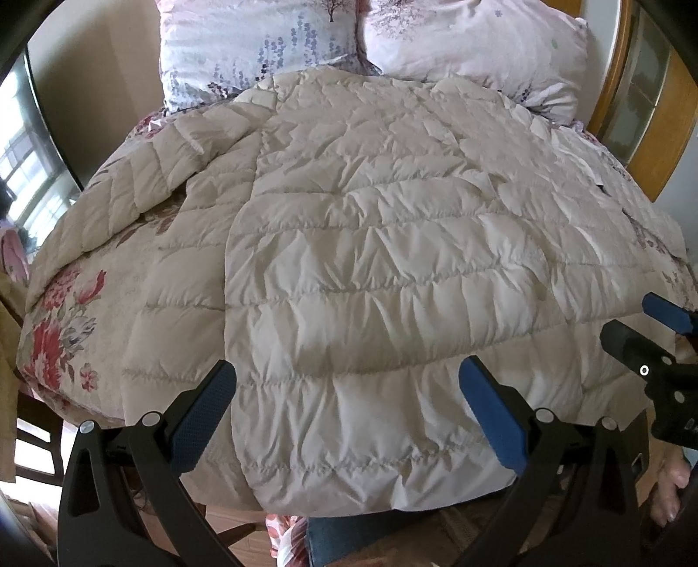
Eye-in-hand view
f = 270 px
1. how much behind the surface at (329, 364) is the surface at (522, 179)
I need it in centimetres.
7.7 cm.
2. how much behind the surface at (273, 312) is the surface at (441, 223)
I need it in centimetres.
2.5 cm.
3. Work out how far the surface at (298, 285) is from the camera's viewpoint. I need it in centimetres.
Its depth is about 14.1 cm.
